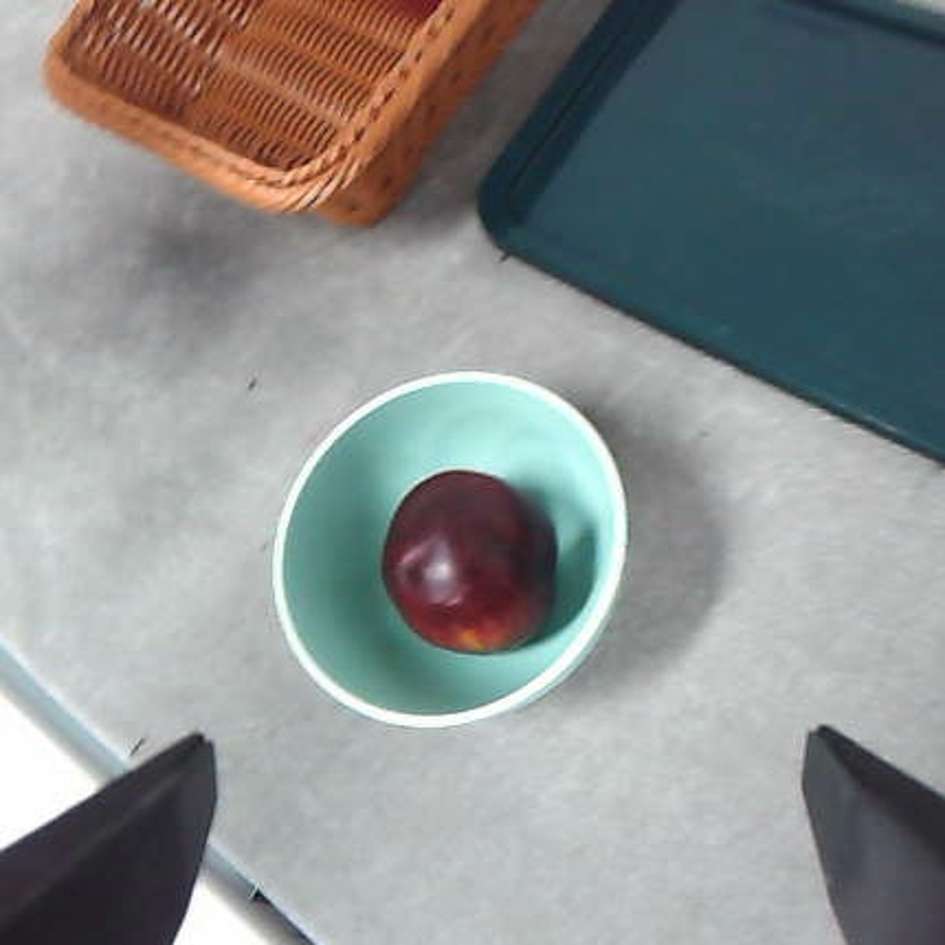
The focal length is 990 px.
<question>If one arm comes in from the left edge of the photo and another from the right, which arm is farther from the dark tray near column 915, row 214, right or left?</question>
<answer>Left</answer>
<question>To bring the dark tray near column 915, row 214 to the middle of the view, should the viewport pan left or right?</question>
<answer>Right</answer>
